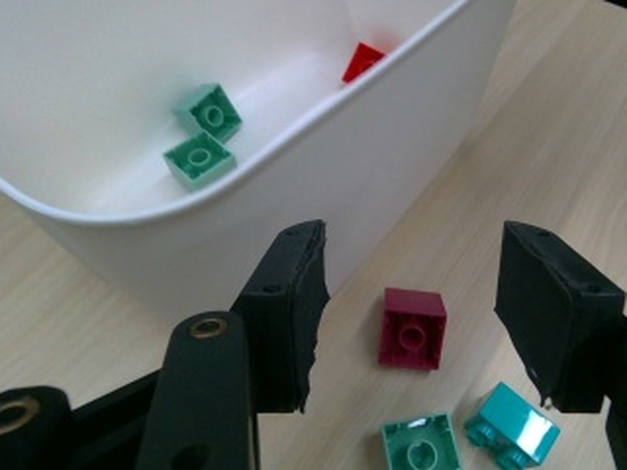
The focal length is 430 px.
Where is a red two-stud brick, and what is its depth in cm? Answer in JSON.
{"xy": [414, 326], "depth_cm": 21.4}
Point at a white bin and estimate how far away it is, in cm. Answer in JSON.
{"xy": [83, 69], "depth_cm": 22.5}
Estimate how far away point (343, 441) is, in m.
0.206
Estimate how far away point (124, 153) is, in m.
0.264
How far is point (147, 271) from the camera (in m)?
0.113
